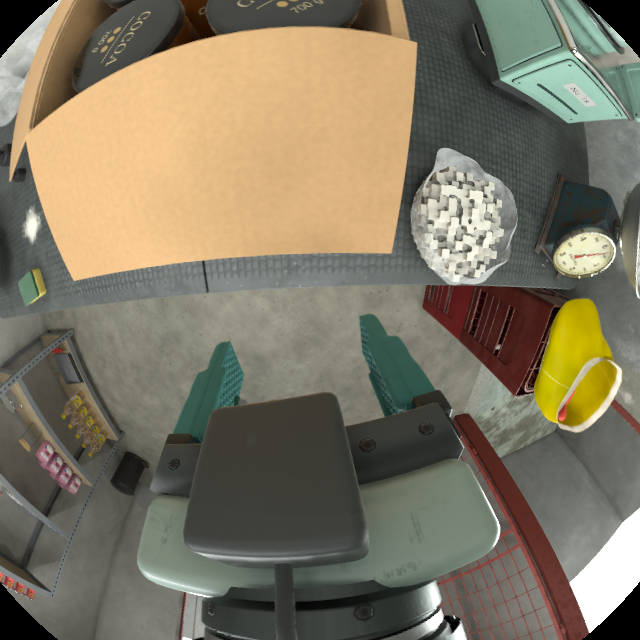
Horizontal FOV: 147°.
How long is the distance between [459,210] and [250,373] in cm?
125.7

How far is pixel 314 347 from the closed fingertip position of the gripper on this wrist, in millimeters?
1124

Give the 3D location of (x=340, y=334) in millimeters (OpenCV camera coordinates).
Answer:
(103, 73, 1254)

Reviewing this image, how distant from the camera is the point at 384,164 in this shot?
0.133 metres

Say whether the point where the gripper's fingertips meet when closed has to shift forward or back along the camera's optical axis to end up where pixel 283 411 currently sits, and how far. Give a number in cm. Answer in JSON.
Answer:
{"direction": "back", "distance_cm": 10.6}

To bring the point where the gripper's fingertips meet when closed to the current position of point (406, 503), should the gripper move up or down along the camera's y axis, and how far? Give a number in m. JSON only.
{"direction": "down", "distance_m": 0.025}

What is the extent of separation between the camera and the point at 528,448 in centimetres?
210.7

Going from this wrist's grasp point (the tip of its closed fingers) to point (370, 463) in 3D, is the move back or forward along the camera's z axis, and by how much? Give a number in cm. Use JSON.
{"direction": "back", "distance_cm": 10.0}

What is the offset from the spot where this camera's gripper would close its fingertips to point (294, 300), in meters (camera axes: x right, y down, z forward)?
(-0.106, -0.109, 1.006)

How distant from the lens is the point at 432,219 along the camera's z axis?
11.47 inches

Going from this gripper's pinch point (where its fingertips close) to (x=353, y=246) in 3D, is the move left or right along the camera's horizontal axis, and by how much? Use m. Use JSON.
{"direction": "right", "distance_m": 0.038}

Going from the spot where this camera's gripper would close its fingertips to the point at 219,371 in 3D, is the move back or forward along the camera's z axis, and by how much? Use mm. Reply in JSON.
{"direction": "back", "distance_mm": 35}

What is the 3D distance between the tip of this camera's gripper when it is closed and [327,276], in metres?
0.233

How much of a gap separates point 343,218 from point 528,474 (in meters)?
3.466

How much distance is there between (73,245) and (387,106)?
10.60 inches

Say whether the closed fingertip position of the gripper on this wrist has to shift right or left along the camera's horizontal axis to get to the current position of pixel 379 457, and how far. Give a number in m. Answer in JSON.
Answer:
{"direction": "right", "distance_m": 0.030}

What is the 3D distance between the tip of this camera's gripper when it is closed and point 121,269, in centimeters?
16.9

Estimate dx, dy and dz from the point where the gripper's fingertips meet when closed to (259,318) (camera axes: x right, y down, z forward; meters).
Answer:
(-0.280, -0.024, 1.029)

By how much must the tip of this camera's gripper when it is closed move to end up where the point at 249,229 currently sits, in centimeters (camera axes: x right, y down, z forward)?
(-3.4, -7.9, 0.2)

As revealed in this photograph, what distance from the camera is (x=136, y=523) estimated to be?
141.0 cm
